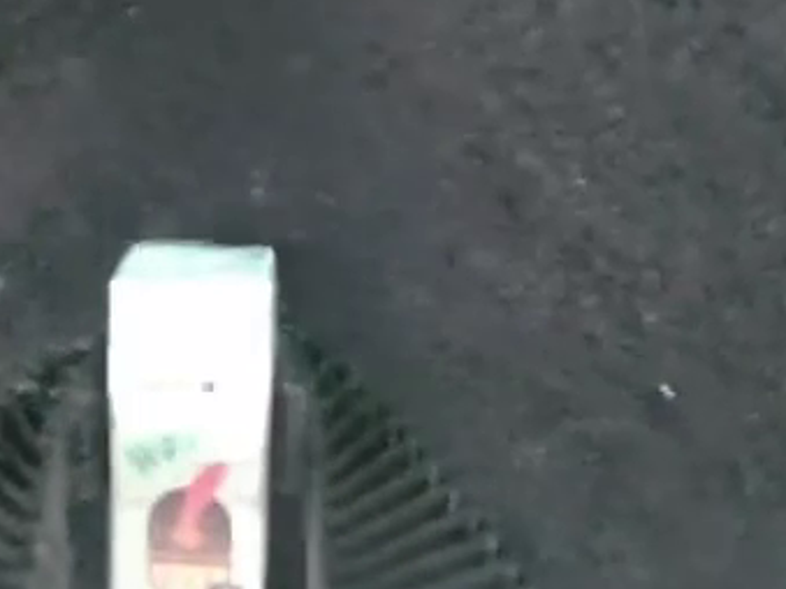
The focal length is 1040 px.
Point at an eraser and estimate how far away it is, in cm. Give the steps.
Position in the image: (191, 337)
Edge pixels: (113, 511), (266, 517)
Size in pixels = sqrt((266 - 113)^2 + (517 - 511)^2) = 153 px
True size: about 1.8 cm
Depth = focal length * true size / size in pixels = 1040 * 1.8 / 153 = 12.2 cm
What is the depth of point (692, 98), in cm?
13.2
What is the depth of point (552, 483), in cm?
14.5
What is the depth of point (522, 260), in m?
0.138
